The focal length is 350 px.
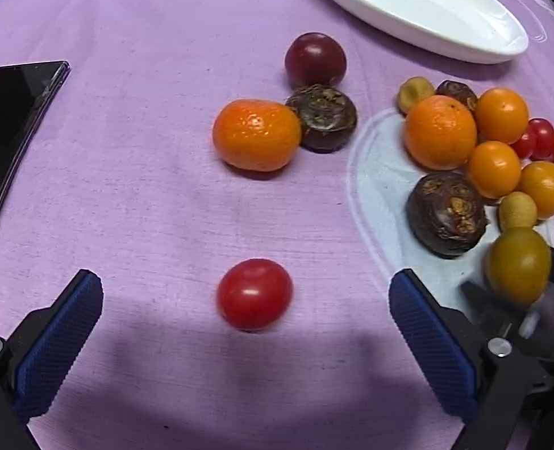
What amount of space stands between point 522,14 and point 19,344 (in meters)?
0.62

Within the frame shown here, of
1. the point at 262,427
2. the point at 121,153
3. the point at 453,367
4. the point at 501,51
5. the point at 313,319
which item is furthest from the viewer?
the point at 501,51

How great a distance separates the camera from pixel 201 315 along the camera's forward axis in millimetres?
142

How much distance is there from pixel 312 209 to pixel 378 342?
2.81 inches

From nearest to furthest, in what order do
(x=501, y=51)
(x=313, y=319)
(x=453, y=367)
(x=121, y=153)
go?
(x=453, y=367) → (x=313, y=319) → (x=121, y=153) → (x=501, y=51)

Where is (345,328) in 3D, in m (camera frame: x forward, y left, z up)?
(0.146, -0.030, -0.045)

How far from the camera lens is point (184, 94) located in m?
0.20

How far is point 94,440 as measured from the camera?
0.11m

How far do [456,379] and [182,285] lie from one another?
0.11 meters

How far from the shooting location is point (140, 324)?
135 millimetres

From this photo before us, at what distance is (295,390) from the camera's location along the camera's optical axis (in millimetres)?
131

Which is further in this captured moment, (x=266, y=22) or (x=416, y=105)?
(x=266, y=22)

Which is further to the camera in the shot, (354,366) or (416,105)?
(416,105)

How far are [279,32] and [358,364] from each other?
0.775 feet

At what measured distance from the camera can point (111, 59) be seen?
0.686ft

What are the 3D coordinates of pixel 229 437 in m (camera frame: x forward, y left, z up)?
(0.119, 0.016, -0.085)

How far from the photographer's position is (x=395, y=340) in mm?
145

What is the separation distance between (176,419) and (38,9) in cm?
36.3

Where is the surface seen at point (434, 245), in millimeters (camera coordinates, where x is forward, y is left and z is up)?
(159, -77, -12)

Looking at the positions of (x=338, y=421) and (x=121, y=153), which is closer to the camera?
(x=338, y=421)

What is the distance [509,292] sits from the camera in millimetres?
142

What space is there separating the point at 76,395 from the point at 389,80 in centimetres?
26.7

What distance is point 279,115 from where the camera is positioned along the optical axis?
158 millimetres
